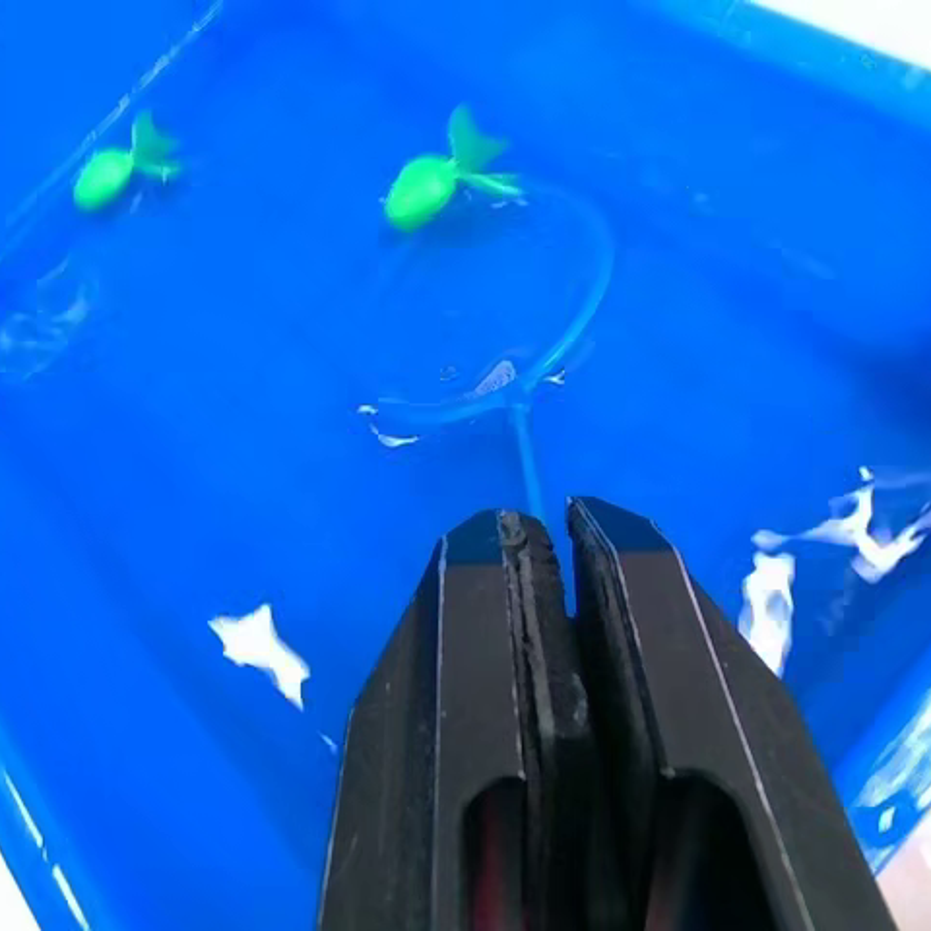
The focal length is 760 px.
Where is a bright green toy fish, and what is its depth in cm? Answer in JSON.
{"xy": [427, 183], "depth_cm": 18.8}
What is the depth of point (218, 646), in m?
0.17
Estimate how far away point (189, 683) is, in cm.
16.5
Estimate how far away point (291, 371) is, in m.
0.20
